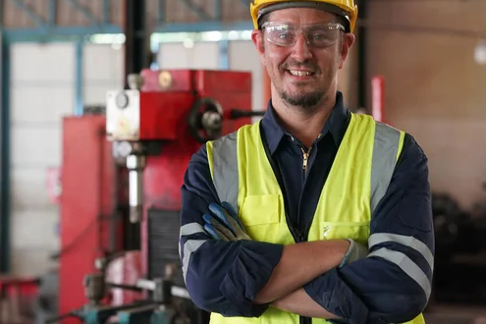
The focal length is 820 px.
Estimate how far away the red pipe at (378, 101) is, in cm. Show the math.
Endpoints: (377, 75), (377, 121)
Physical size: about 32.9 cm
Size in the image = 121 - 75 = 46 px
Depth = focal length * physical size / size in the image = 820 * 32.9 / 46 = 586.5 cm
